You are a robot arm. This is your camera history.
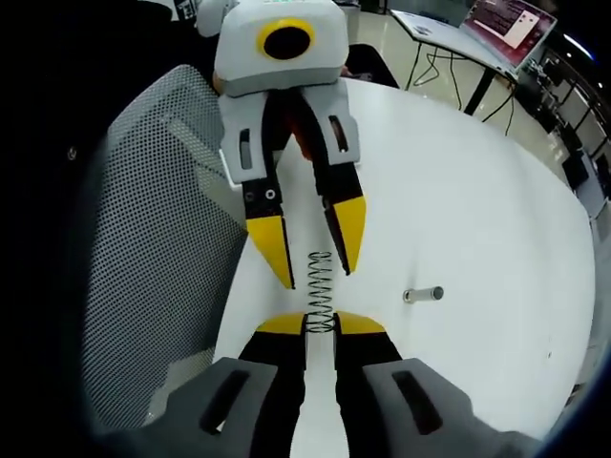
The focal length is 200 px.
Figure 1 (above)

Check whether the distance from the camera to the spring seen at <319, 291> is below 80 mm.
No.
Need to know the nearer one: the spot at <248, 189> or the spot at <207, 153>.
The spot at <248, 189>.
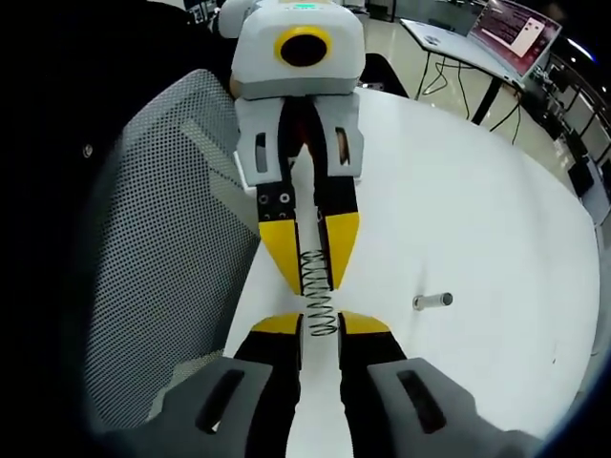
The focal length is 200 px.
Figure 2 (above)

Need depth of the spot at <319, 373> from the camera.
Roughly 161 mm.
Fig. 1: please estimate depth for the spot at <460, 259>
Roughly 195 mm.
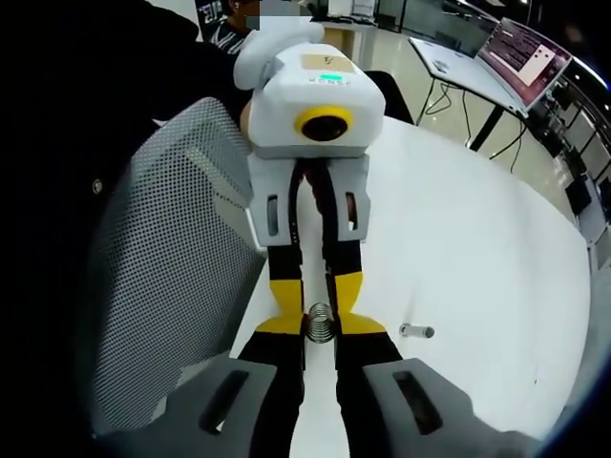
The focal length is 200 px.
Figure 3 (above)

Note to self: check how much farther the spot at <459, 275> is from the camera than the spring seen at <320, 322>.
Roughly 112 mm.
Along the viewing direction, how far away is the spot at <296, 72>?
Roughly 69 mm.
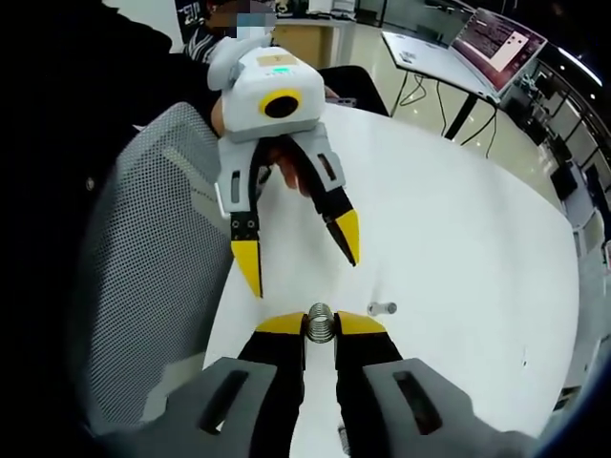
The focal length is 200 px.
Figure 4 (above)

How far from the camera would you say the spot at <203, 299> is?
Roughly 235 mm.
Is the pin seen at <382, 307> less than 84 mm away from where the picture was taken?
No.
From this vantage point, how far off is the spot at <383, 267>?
Roughly 247 mm.
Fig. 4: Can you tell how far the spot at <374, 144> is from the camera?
Roughly 340 mm.
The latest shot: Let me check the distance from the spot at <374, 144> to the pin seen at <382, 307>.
Roughly 284 mm.
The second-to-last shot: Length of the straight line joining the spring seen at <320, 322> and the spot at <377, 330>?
Roughly 39 mm.
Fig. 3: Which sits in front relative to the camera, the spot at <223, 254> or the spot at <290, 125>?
The spot at <290, 125>.
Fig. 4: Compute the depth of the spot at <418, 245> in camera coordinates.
Roughly 260 mm.
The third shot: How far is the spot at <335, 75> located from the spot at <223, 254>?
Roughly 207 mm.
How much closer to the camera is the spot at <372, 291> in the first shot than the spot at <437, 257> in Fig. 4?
63 mm.
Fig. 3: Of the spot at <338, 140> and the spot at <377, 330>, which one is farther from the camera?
The spot at <338, 140>.
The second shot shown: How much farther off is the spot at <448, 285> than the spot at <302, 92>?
Roughly 77 mm.
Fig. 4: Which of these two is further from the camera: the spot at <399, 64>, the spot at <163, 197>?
The spot at <399, 64>.
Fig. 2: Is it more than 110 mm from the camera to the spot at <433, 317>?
Yes.
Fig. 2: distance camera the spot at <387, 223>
Roughly 222 mm.
